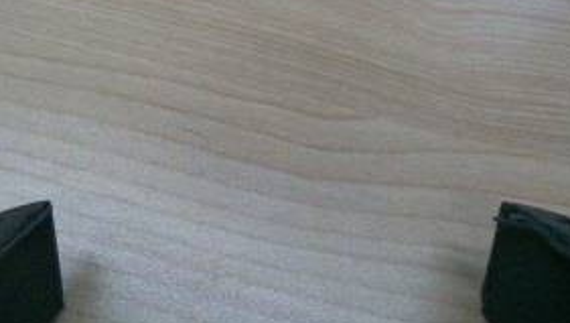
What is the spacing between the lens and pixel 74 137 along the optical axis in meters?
0.11

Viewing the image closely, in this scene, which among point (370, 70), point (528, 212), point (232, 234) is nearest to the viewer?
point (528, 212)

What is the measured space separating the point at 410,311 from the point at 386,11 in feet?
0.30

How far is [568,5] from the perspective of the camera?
0.493 ft

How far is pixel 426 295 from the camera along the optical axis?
0.10 metres

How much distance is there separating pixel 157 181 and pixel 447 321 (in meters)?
0.07

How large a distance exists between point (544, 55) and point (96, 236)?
133 mm

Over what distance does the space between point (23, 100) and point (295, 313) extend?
90 mm

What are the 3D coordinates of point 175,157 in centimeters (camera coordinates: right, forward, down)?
(-2.8, 10.9, -0.1)

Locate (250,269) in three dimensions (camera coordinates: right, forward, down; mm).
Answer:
(-8, 97, 24)

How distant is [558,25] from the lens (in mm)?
145

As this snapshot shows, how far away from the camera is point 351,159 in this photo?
11.4 centimetres

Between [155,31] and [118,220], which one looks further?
[155,31]

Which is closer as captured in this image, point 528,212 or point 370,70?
point 528,212

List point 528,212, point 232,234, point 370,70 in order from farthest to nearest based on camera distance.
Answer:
1. point 370,70
2. point 232,234
3. point 528,212

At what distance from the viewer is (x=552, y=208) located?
113 mm

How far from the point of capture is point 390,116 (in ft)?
0.40

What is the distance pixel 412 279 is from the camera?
10.0 centimetres

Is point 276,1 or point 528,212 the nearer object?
point 528,212

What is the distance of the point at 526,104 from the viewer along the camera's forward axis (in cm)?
12.8

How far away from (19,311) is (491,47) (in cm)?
13.8

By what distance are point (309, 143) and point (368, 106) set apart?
20mm

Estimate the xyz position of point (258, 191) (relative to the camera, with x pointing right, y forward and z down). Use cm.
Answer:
(-0.7, 10.7, 0.7)
